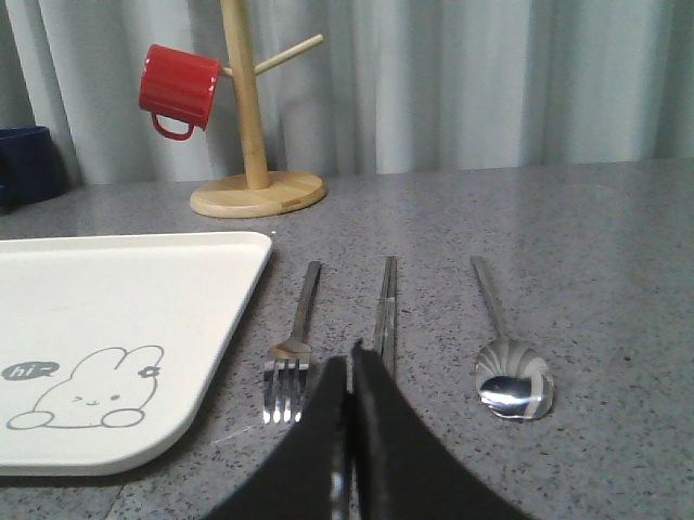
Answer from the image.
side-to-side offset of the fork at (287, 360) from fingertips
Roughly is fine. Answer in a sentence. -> The left/right displacement of the fork at (287, 360) relative to the tool tip is 0.03m to the left.
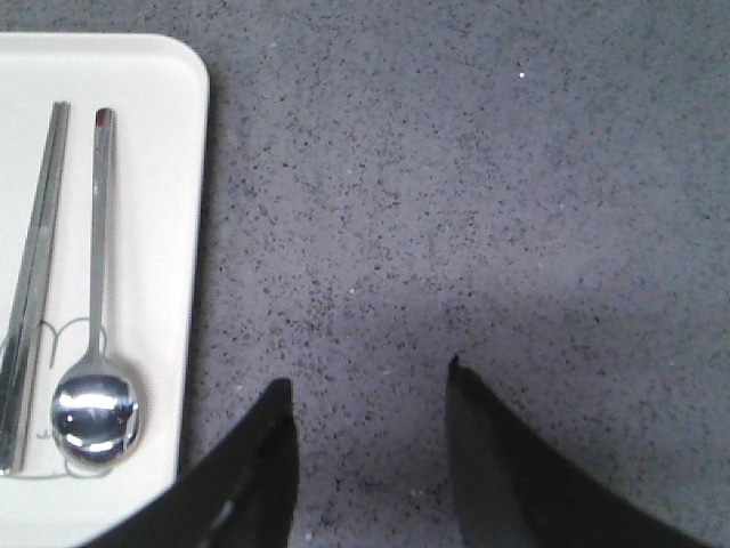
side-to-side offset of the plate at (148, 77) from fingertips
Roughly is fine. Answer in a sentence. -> The left/right displacement of the plate at (148, 77) relative to the tool tip is 0.12m to the left.
